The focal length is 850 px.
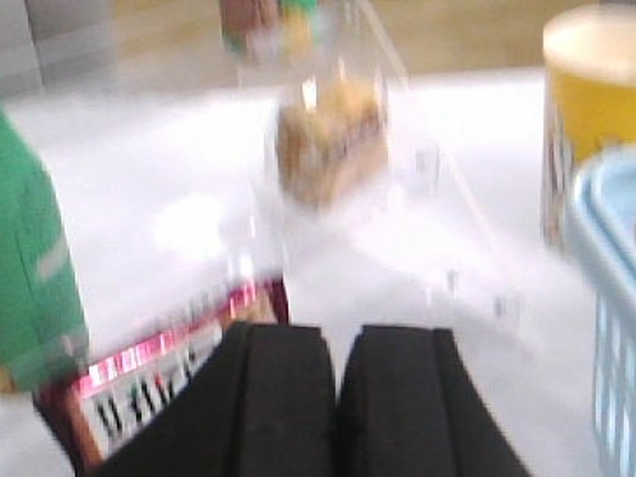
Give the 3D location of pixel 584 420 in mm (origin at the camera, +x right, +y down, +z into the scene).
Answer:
(170, 116, 552)

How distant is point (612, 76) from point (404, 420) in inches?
20.62

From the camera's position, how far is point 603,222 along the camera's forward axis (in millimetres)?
405

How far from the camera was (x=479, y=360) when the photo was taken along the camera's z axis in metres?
0.599

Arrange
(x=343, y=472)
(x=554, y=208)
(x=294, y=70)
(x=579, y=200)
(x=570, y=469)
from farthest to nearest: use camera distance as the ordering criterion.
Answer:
(x=554, y=208) → (x=294, y=70) → (x=570, y=469) → (x=579, y=200) → (x=343, y=472)

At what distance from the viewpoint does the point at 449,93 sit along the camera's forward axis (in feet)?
3.080

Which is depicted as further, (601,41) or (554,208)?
(554,208)

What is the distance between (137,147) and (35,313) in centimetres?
46.7

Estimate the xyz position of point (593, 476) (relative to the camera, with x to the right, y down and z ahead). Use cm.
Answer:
(16.4, 14.1, 51.6)

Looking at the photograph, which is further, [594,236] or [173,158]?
[173,158]

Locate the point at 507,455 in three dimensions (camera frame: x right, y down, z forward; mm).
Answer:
(19, 22, 88)

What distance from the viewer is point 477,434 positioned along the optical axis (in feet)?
0.300

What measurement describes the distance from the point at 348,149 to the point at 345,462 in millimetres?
454

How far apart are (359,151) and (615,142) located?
0.190 meters

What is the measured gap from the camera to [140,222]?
29.76 inches

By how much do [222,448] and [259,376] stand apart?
0.016 meters

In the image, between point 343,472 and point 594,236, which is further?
point 594,236

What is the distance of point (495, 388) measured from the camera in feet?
1.896

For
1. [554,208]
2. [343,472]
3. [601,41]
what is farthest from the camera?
[554,208]

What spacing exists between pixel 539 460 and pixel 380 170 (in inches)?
8.23

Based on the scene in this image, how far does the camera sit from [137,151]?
2.838ft

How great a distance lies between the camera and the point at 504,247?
2.321 feet

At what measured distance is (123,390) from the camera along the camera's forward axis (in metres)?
0.427
